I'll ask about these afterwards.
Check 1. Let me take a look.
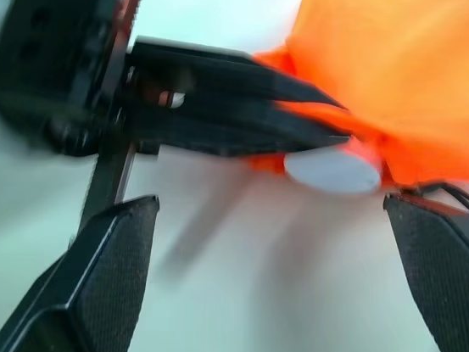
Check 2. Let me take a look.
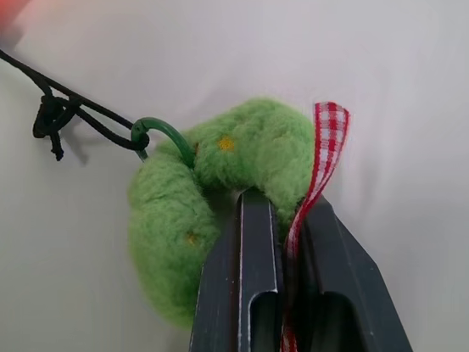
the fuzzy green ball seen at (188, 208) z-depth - 8.6cm.
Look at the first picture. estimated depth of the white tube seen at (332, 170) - 11.4cm.
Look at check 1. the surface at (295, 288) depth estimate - 13.5cm.
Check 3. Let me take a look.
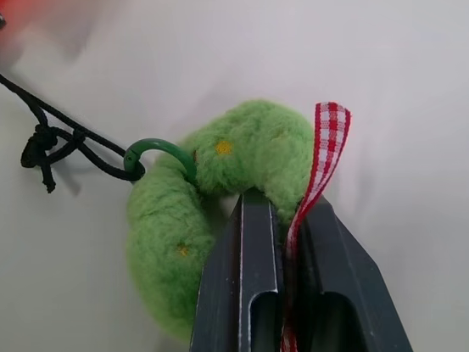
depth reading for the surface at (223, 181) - 9.7cm.
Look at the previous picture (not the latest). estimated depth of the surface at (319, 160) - 7.6cm.
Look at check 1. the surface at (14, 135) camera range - 9.9cm.
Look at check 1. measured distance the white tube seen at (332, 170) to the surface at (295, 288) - 5.3cm.
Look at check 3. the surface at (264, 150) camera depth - 8.8cm.
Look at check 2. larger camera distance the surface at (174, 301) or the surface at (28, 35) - The surface at (28, 35).
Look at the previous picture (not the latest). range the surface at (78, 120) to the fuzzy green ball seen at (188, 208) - 6.3cm.
